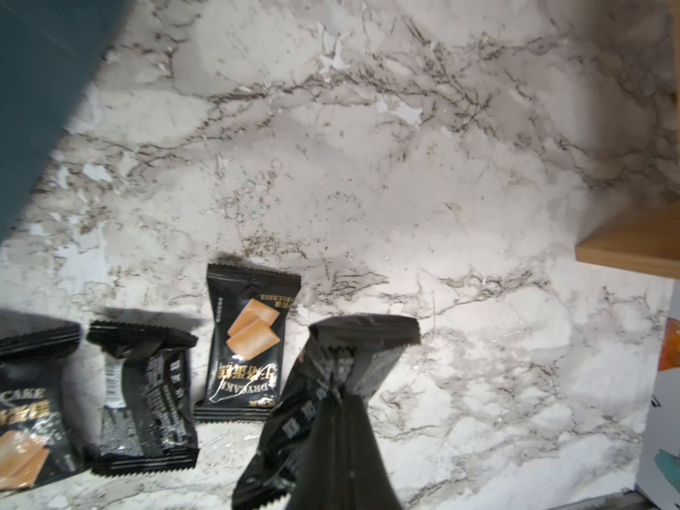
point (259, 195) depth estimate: 168 millimeters
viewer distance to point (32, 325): 147 millimeters
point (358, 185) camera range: 183 millimeters
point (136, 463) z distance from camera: 157 millimeters
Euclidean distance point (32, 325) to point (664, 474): 580 millimeters
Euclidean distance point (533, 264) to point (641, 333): 151 millimeters
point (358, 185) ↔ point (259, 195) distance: 62 millimeters
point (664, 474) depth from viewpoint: 322 millimeters
